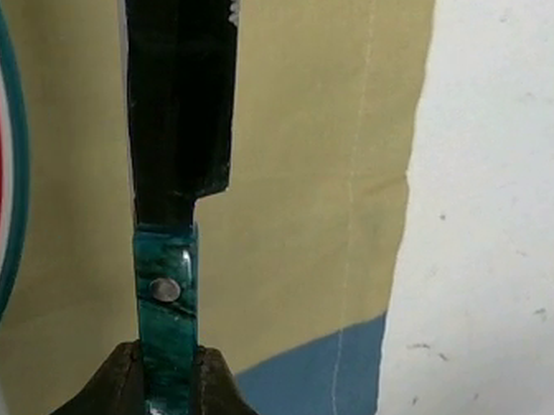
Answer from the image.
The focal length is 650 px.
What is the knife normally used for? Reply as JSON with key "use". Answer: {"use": "cutting"}
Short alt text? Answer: Gripper holding a green-handled knife
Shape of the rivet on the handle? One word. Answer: Round
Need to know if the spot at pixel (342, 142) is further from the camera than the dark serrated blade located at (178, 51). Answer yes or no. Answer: yes
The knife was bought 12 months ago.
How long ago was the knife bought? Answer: The knife was bought 12 months ago.
